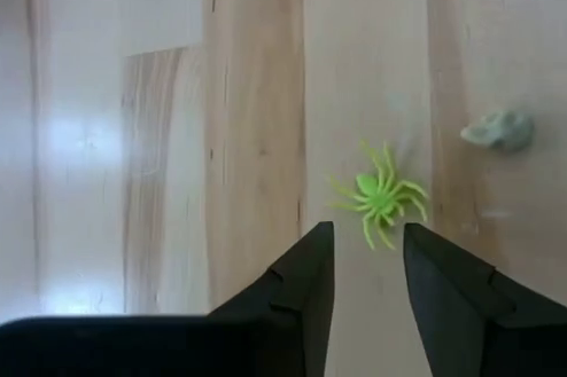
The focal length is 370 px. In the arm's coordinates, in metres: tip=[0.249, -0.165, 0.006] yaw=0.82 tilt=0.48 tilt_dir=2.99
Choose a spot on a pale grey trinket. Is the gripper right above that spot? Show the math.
Pale grey trinket: at (498, 133)
Where the gripper would land: (378, 233)
Error right in the picture ≈ 0.036 m
Error up in the picture ≈ 0.030 m
Picture right, in the arm's axes = (cos(yaw), sin(yaw)) = (cos(0.82), sin(0.82)) = (0.682, 0.731)
Picture up, in the arm's axes = (-sin(yaw), cos(yaw)) = (-0.731, 0.682)
Move = error right × picture right + error up × picture up = 0.036 × (0.682, 0.731) + 0.030 × (-0.731, 0.682) = (0.003, 0.047) m
Target = tip + move = (0.249, -0.165) + (0.003, 0.047) = (0.252, -0.118) m
Length of the move = √(0.003² + 0.047²) = 0.047 m
Lined up (within 0.02 m)? 0.047 ≥ 0.02, so no
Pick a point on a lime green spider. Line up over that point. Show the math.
Lime green spider: at (377, 194)
Where the gripper would land: (378, 233)
Error right in the picture ≈ 0.000 m
Error up in the picture ≈ 0.013 m
Picture right, in the arm's axes = (cos(yaw), sin(yaw)) = (cos(0.82), sin(0.82)) = (0.682, 0.731)
Picture up, in the arm's axes = (-sin(yaw), cos(yaw)) = (-0.731, 0.682)
Move = error right × picture right + error up × picture up = 0.000 × (0.682, 0.731) + 0.013 × (-0.731, 0.682) = (-0.010, 0.009) m
Target = tip + move = (0.249, -0.165) + (-0.010, 0.009) = (0.239, -0.156) m
Length of the move = √((-0.010)² + 0.009²) = 0.013 m
Lined up to begin with (within 0.02 m)? 0.013 < 0.02, so yes
